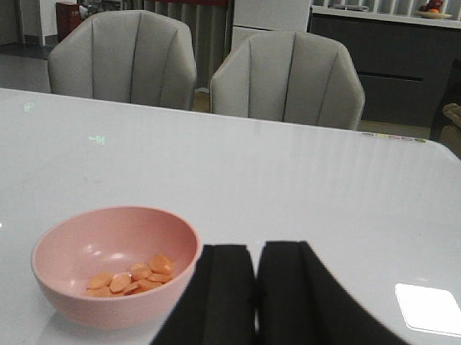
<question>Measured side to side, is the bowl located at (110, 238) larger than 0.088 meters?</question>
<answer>yes</answer>
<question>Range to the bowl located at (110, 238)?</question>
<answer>0.406 meters</answer>
